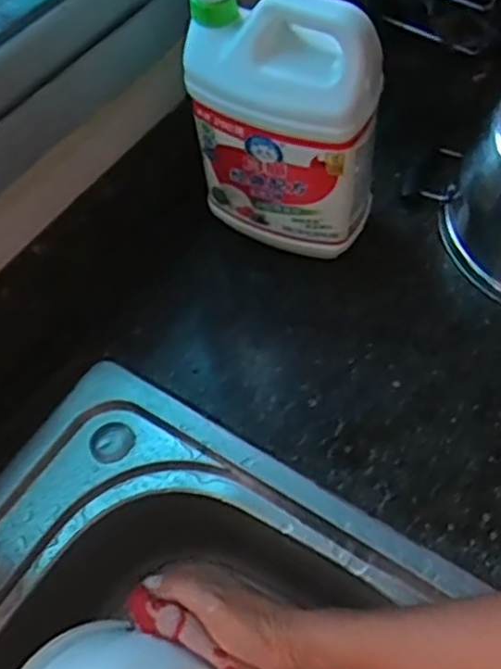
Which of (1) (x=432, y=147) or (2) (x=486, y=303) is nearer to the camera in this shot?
(2) (x=486, y=303)

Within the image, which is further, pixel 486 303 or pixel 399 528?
pixel 486 303

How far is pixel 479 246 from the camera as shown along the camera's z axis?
624mm

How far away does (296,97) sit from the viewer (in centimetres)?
50.7

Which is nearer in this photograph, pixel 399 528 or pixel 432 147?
pixel 399 528

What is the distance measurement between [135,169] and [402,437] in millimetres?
315

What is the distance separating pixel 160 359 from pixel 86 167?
0.17 meters

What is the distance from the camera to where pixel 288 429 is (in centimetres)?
57.6

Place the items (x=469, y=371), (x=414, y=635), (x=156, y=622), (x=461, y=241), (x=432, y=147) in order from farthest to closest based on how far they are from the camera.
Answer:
(x=432, y=147) → (x=461, y=241) → (x=469, y=371) → (x=156, y=622) → (x=414, y=635)

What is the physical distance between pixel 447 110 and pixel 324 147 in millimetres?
297

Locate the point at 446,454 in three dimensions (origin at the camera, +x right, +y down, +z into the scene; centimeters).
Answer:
(15.4, 9.3, 54.8)

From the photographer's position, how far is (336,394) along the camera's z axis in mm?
590

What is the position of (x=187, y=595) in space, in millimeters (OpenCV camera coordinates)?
(-38, 167, 477)

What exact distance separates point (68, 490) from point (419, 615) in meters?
0.29

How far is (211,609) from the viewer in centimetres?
46.6

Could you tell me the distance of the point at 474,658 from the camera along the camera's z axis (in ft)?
1.22

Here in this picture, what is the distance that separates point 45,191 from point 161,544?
321 mm

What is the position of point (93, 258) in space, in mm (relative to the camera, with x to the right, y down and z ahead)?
(-128, -64, 615)

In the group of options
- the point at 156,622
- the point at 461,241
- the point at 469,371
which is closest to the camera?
the point at 156,622

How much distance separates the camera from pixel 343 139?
0.52m

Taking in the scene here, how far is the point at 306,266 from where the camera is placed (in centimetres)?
66.0

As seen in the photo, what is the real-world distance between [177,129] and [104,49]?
86 mm

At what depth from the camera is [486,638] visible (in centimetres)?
36.9
